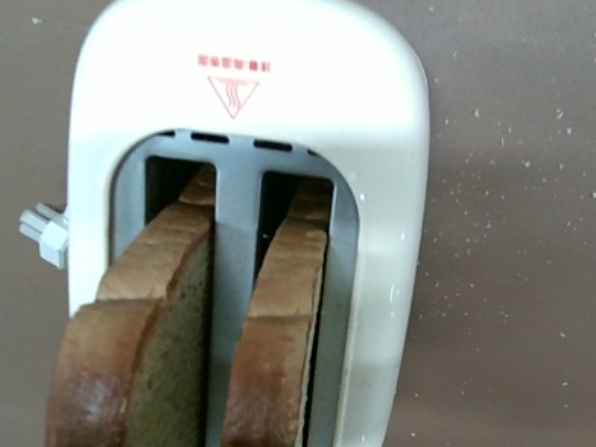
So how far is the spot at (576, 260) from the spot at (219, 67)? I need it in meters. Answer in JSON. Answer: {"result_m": 0.263}
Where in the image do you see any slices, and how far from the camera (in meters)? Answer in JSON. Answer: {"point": [169, 367], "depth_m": 0.190}
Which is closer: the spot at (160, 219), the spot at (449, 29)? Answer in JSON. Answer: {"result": "spot at (160, 219)"}
